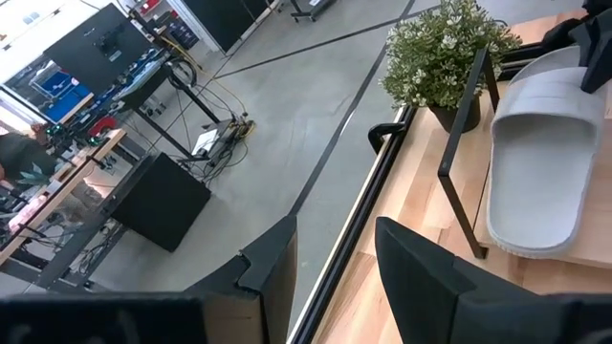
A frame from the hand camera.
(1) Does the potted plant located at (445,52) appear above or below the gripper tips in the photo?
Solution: In the photo, the potted plant located at (445,52) is above the gripper tips.
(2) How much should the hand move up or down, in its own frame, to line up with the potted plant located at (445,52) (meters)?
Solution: It's 0.070 m up.
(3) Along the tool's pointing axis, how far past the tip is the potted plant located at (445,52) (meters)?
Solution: Looks like 0.356 m.
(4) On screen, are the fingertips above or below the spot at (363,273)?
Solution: The fingertips appear above the spot at (363,273) in the picture.
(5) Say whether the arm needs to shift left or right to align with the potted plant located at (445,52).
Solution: Pretty sure it's right.
